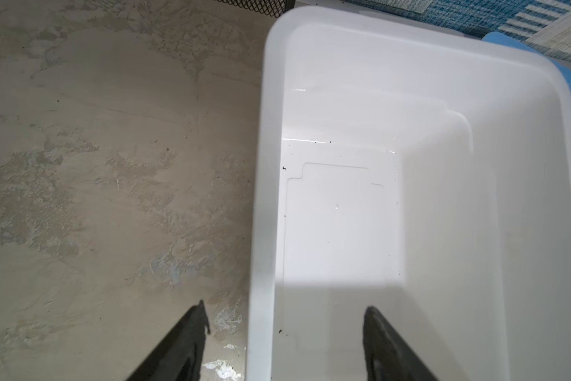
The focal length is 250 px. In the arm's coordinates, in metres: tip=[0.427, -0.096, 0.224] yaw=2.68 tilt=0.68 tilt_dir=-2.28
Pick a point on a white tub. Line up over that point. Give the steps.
White tub: at (419, 199)
Where the gripper would land: (269, 298)
Error right in the image: about 0.210 m
Error up in the image: about 0.068 m
Image right, in the arm's axes = (cos(yaw), sin(yaw)) = (cos(2.68), sin(2.68)) = (-0.895, 0.445)
Image up, in the arm's axes = (-sin(yaw), cos(yaw)) = (-0.445, -0.895)
Move = error right * image right + error up * image up = 0.210 * (-0.895, 0.445) + 0.068 * (-0.445, -0.895) = (-0.218, 0.033) m
Goal = tip + move = (0.427, -0.096) + (-0.218, 0.033) = (0.209, -0.063) m
Length of the move = sqrt((-0.218)^2 + 0.033^2) = 0.220 m
Lined up before moving (within 0.02 m)? 0.220 >= 0.02, so no
